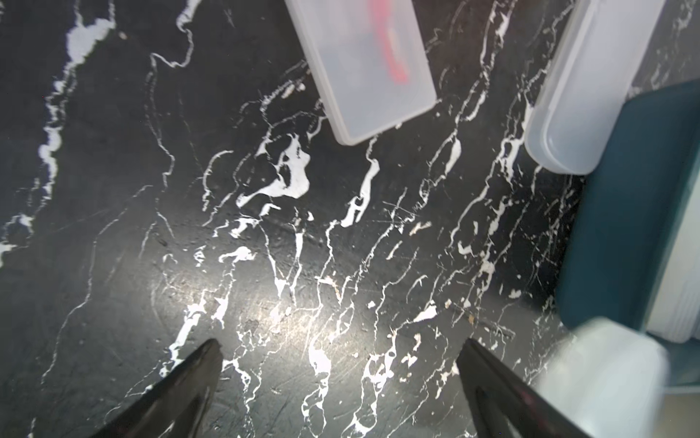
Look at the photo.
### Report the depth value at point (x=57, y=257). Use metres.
0.140 m

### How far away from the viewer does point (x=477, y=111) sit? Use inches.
7.7 in

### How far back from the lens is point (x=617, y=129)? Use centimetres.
21.3 cm

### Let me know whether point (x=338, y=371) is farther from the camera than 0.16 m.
yes

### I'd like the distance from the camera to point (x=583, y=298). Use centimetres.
21.5 cm

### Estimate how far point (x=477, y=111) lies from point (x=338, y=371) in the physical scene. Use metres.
0.226 m

